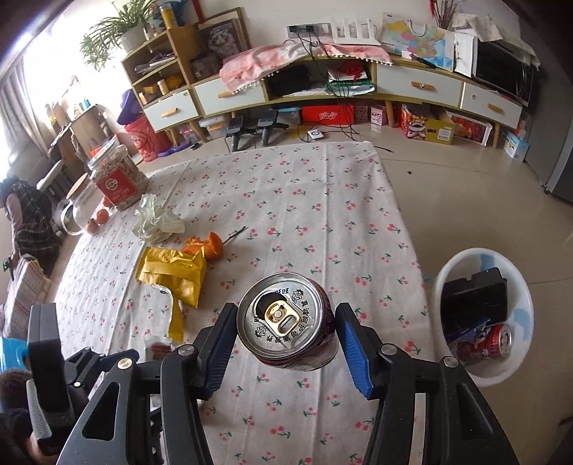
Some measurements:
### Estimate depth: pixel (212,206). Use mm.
about 340 mm

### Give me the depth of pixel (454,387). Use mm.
about 47 mm

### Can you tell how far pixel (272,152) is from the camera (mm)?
about 389 mm

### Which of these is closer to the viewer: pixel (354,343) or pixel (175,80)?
pixel (354,343)

